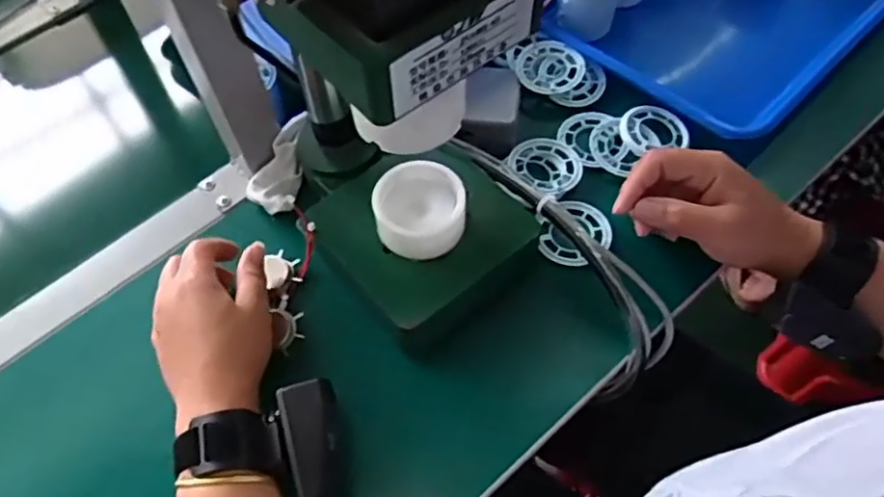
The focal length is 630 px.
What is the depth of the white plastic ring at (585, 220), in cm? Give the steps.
Opposite edges: (539, 234), (613, 234)
True span ≈ 5.5 cm
Span in the image = 613 - 539 = 74 px
Depth = focal length · true span / span in the image = 630 · 5.5 / 74 = 46.8 cm
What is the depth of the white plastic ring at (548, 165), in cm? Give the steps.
Opposite edges: (517, 144), (576, 186)
True span ≈ 5.7 cm
Span in the image = √((576 - 517)² + (186 - 144)²) = 72 px
Depth = focal length · true span / span in the image = 630 · 5.7 / 72 = 49.9 cm
